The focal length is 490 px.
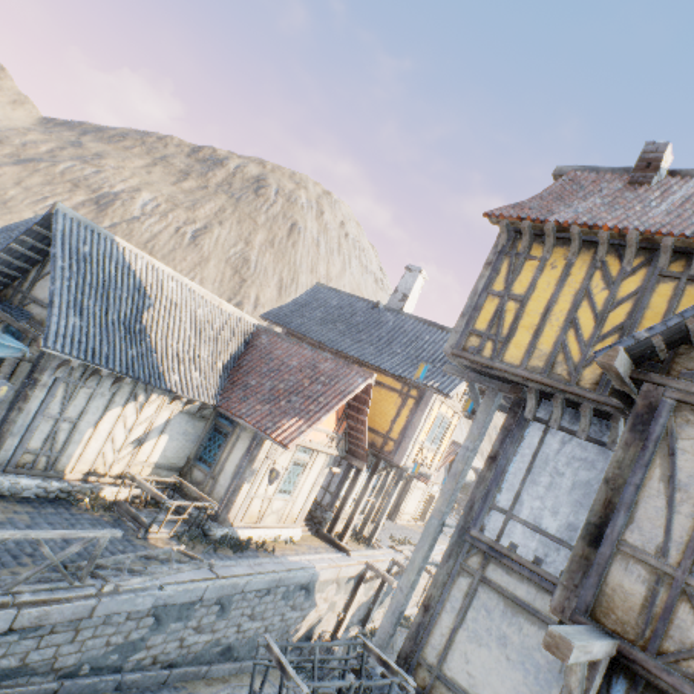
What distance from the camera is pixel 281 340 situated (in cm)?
1800

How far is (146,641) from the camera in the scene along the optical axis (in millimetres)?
10574

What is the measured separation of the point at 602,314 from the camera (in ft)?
26.9

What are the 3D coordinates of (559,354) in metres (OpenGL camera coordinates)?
(3.82, -0.15, -8.44)

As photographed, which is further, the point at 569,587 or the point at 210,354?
the point at 210,354

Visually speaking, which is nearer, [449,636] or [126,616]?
[449,636]

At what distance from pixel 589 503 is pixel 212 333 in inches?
492

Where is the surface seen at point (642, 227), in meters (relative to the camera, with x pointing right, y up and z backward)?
(5.09, 2.04, -8.08)

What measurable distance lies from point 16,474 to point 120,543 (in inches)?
112

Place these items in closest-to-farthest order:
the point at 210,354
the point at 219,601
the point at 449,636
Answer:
the point at 449,636, the point at 219,601, the point at 210,354

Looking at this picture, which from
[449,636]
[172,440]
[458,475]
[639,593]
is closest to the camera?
[639,593]

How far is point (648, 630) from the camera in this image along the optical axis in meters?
4.82

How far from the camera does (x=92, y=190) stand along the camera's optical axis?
80.8m

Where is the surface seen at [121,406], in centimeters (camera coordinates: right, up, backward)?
(-585, -161, -1342)

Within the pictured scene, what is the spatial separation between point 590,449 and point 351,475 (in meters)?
12.9

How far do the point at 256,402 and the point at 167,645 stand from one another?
21.8 ft

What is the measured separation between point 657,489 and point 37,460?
42.1 ft

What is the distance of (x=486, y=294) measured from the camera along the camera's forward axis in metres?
9.86

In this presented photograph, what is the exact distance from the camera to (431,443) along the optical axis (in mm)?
19712

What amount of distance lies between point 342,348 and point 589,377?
520 inches

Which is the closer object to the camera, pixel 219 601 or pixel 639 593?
pixel 639 593

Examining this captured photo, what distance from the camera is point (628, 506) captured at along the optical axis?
5.39 metres

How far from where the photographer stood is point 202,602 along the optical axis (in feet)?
38.1
